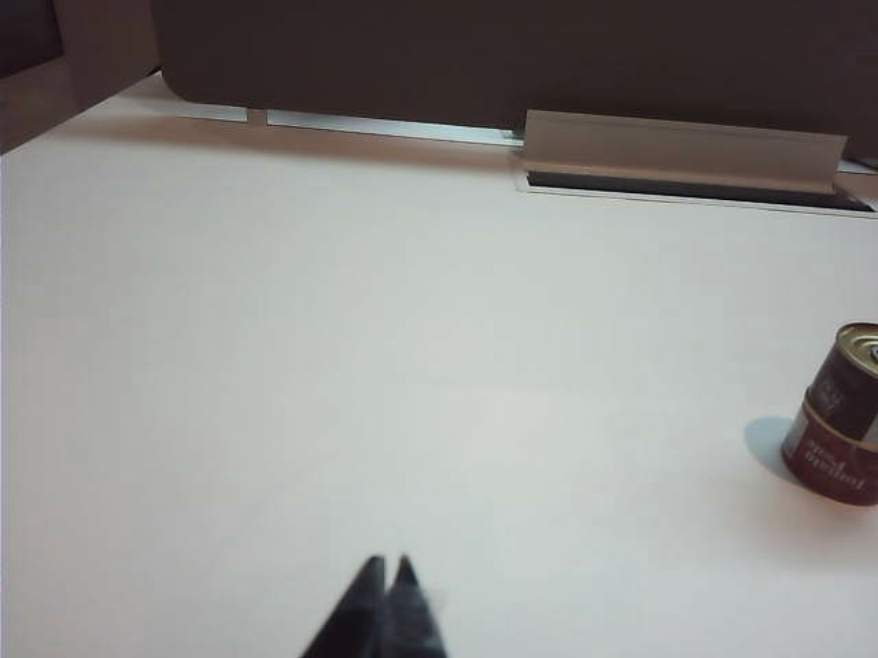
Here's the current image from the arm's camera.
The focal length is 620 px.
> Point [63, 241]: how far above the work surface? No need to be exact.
0 in.
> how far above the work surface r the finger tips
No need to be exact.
5 in.
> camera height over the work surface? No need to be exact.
9 in.
